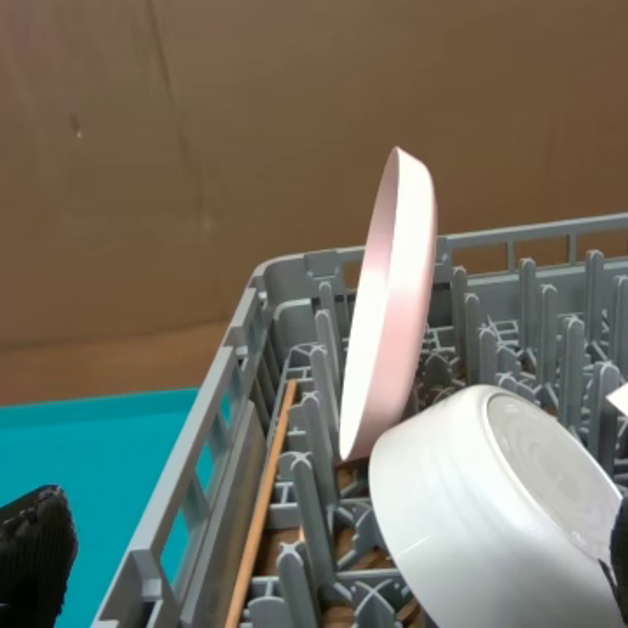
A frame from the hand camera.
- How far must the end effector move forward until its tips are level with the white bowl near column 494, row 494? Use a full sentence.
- In the pointing direction, the distance still to close between the jaws and the white bowl near column 494, row 494 is 3.0 in.
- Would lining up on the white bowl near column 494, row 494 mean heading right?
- Yes
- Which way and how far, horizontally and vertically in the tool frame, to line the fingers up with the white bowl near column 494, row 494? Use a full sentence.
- To center the white bowl near column 494, row 494 on the tool axis, the gripper moves 2.0 in to the right and 2.5 in down.
